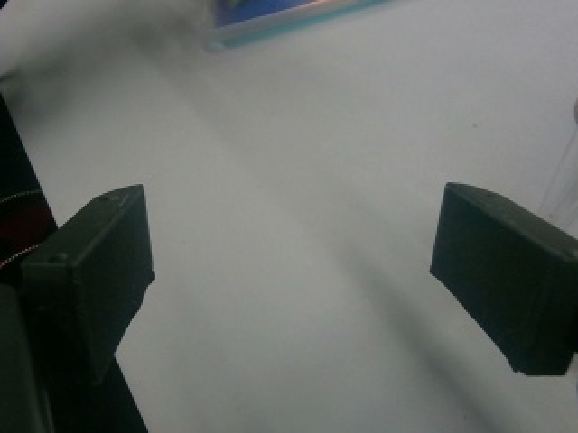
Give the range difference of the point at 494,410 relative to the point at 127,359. -1.9 in.
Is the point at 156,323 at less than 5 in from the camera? No.
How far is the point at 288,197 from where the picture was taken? 7.3 in.
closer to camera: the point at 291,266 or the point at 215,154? The point at 291,266.
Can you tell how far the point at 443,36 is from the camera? 7.8 in.
